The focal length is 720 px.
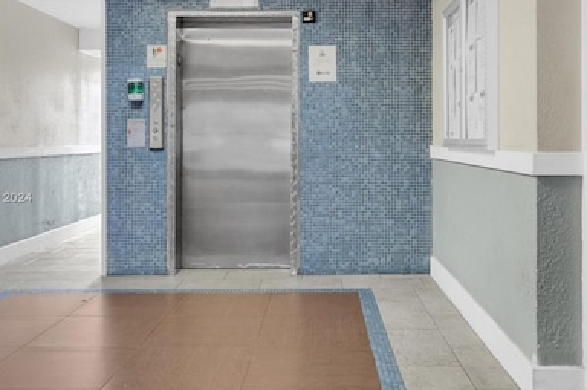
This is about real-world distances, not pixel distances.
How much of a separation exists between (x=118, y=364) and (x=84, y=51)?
6.32 meters

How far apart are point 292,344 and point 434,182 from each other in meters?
2.44

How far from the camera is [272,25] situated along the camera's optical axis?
248 inches

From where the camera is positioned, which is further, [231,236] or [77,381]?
[231,236]

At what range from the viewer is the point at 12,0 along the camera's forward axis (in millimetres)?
7139

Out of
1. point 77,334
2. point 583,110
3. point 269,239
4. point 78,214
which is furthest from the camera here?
point 78,214

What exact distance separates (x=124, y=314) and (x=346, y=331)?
1.53 m

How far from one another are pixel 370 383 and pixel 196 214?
3432 mm

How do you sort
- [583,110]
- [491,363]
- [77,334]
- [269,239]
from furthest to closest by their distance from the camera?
[269,239] > [77,334] > [491,363] > [583,110]

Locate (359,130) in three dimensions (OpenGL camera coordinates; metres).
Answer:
(0.57, 0.55, -6.15)

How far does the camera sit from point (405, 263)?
614 centimetres

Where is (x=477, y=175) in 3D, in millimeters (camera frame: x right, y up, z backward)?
(1114, 120, -4311)

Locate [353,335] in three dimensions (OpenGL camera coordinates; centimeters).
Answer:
(35, -82, -418)

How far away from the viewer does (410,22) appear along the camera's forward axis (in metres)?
6.07

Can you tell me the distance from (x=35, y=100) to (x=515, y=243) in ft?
19.5

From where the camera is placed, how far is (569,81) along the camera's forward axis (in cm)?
310

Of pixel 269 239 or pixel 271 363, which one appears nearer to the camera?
pixel 271 363

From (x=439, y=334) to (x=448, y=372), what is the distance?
724 mm

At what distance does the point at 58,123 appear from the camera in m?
8.54

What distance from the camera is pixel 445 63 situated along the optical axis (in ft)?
17.6

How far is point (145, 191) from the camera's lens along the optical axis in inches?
246

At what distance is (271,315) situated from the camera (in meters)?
4.73

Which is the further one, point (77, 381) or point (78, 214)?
point (78, 214)
